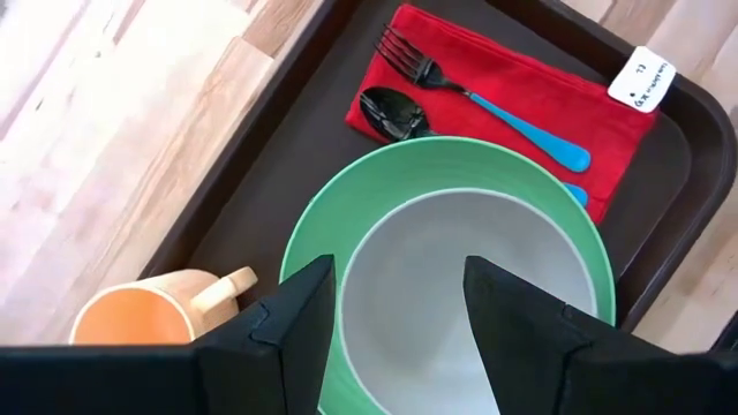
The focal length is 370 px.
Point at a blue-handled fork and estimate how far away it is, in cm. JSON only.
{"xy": [536, 134], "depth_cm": 30.9}
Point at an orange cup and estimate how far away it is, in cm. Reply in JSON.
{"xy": [144, 321], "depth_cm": 25.8}
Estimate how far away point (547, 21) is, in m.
0.31
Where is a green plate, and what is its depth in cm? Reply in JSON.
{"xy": [336, 213], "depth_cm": 30.1}
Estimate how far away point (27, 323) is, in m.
0.34
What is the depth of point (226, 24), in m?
0.34
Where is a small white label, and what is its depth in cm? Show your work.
Pixel: (640, 74)
Opposite edges: (628, 104), (660, 57)
Size in pixels = √((660 − 628)² + (104 − 57)²) = 57 px
Physical size ≈ 4.4 cm
Distance = focal length × physical size ÷ size in pixels = 370 × 4.4 ÷ 57 = 28.6 cm
